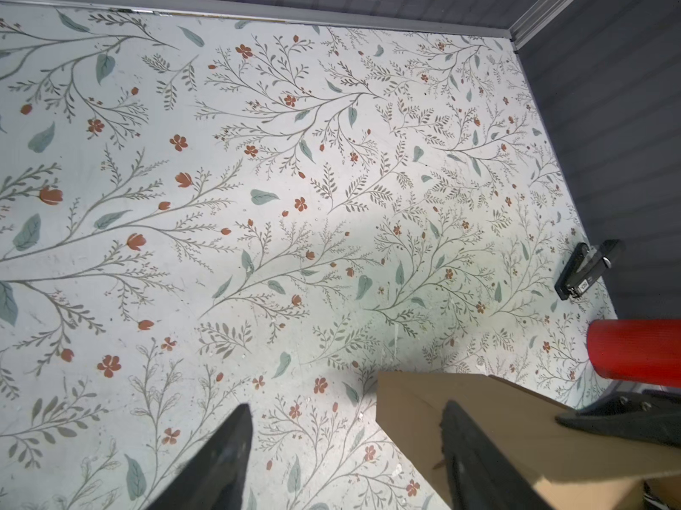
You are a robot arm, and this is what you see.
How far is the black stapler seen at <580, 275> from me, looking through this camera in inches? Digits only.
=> 21
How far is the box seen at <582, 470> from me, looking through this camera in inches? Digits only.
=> 6
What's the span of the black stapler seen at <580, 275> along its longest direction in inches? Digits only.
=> 6
